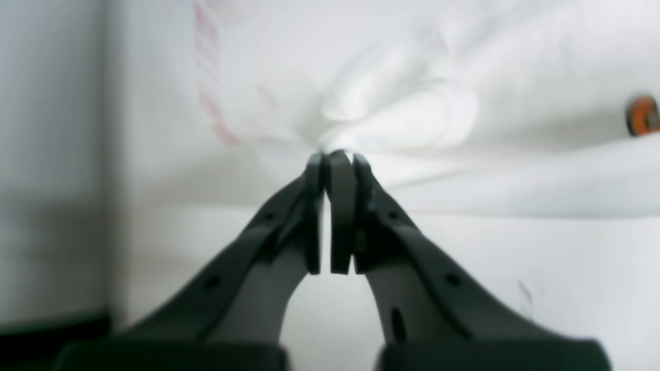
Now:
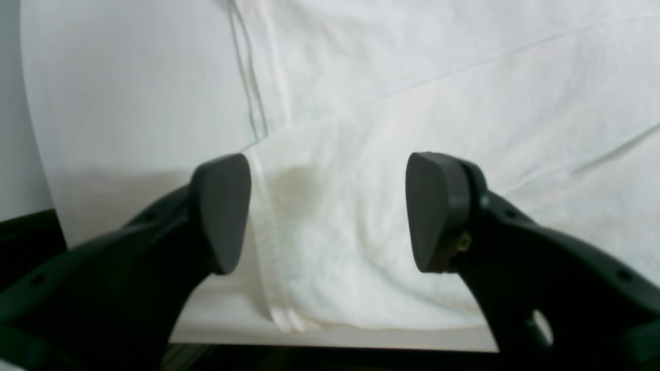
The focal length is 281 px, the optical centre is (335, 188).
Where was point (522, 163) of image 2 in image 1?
out of view
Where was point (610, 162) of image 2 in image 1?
out of view
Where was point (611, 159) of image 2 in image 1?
out of view
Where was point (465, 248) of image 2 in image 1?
on the gripper
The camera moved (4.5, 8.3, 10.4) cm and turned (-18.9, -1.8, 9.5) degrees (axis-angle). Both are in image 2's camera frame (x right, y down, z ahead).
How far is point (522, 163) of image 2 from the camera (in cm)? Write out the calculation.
Match in image 1: out of view, so can't triangulate
Depth by eye ≈ 15.5 cm
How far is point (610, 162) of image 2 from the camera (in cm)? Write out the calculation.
Match in image 1: out of view, so can't triangulate
Depth by eye ≈ 14.4 cm
